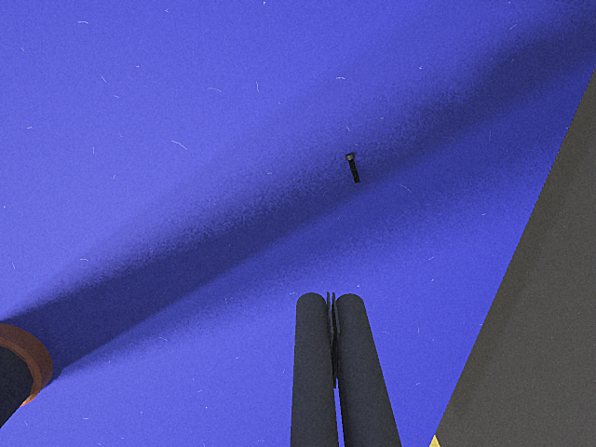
> How far is point <128, 67> from where the picture was taken? Report lengths in inches. Return JSON.
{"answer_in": 10.2}
> Can you tell how far point <4, 128> is from the camera? Report lengths in inches. Return JSON.
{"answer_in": 10.7}
> Where along the depth axis is the bolt near <353, 167>, counting from the camera? Report lengths in inches. Return JSON.
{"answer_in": 11.1}
> How far does the camera sit from point <81, 52>? Report lengths in inches. Return JSON.
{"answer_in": 10.1}
